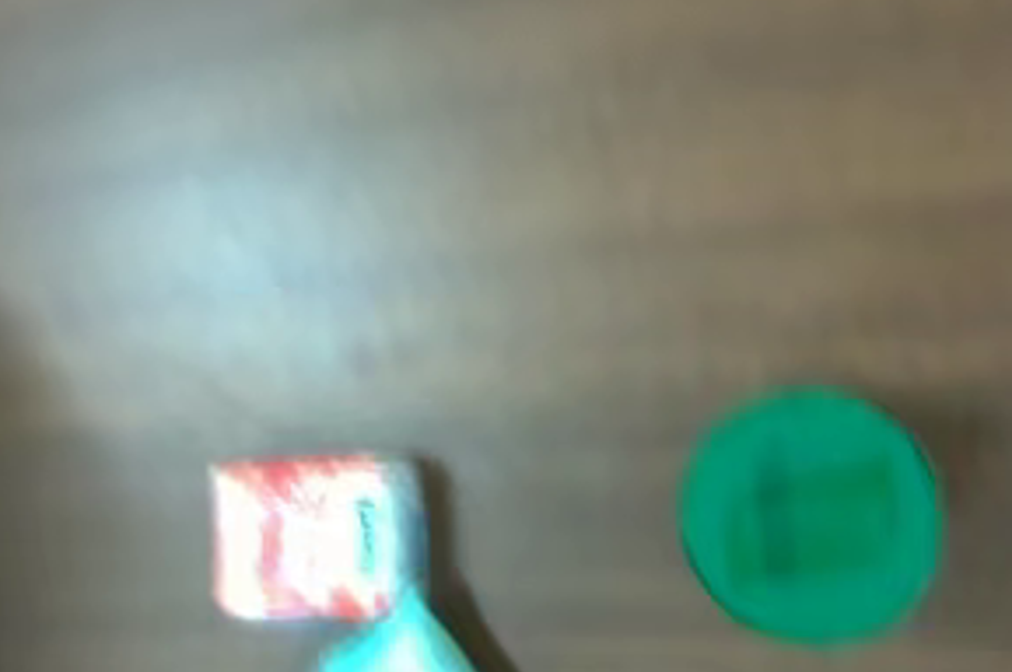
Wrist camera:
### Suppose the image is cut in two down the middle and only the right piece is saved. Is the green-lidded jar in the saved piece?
yes

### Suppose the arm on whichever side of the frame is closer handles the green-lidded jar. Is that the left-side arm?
no

